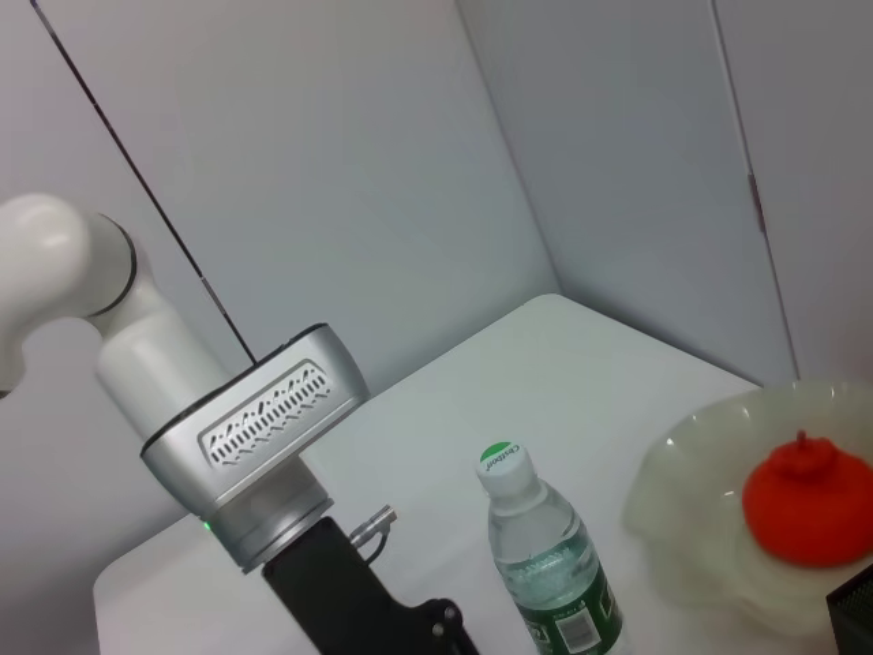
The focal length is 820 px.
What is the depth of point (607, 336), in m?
0.865
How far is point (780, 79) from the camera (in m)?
0.504
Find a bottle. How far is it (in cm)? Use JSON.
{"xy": [546, 562], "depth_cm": 48.4}
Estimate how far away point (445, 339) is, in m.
0.980
